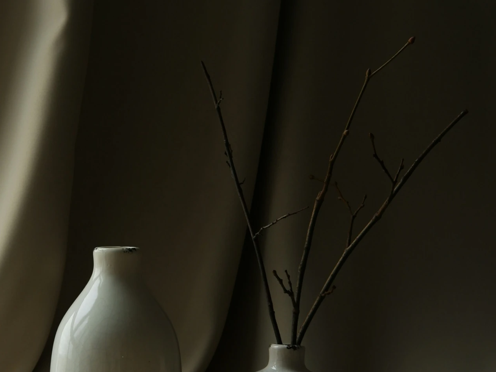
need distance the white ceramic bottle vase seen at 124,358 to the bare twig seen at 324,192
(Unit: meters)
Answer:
0.210 meters.
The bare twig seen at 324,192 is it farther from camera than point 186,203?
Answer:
No.
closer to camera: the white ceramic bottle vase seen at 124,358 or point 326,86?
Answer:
The white ceramic bottle vase seen at 124,358.
